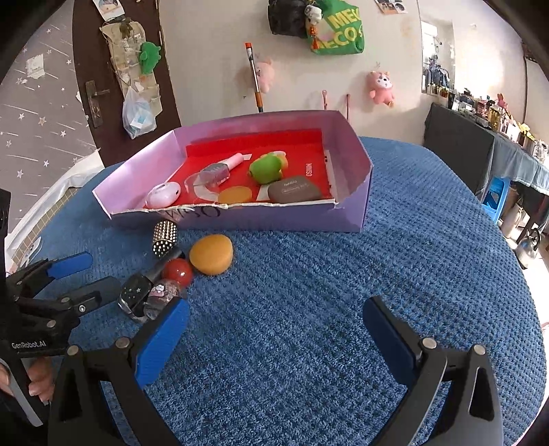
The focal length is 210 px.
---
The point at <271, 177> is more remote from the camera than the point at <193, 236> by 0.041 meters.
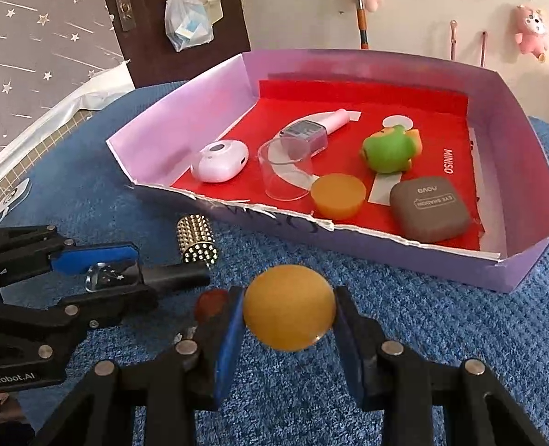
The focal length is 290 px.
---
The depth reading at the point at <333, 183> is 0.189 meters.
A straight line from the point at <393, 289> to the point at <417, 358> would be 0.083 meters long.
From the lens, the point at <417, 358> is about 0.068 meters away.
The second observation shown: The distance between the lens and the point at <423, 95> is 0.250 meters.
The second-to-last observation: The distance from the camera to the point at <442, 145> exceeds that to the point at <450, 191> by 0.690 meters.
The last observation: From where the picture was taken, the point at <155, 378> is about 0.063 meters away.
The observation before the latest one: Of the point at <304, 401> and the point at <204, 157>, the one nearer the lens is the point at <304, 401>.
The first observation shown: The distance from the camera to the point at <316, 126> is 0.306 meters.
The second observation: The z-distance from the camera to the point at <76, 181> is 0.319 meters.
